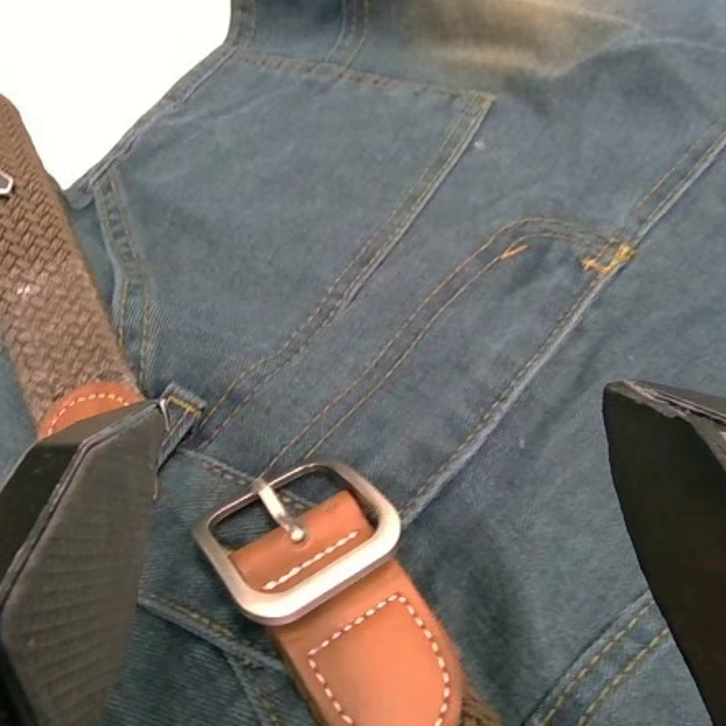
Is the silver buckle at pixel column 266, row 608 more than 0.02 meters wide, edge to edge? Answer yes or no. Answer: Yes
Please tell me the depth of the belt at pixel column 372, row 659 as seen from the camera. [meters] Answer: Roughly 0.150 meters from the viewpoint.
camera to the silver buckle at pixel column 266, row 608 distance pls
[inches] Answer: Close to 6.0 inches.
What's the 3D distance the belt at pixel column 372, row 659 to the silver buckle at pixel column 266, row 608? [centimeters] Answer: ~2.7 centimeters
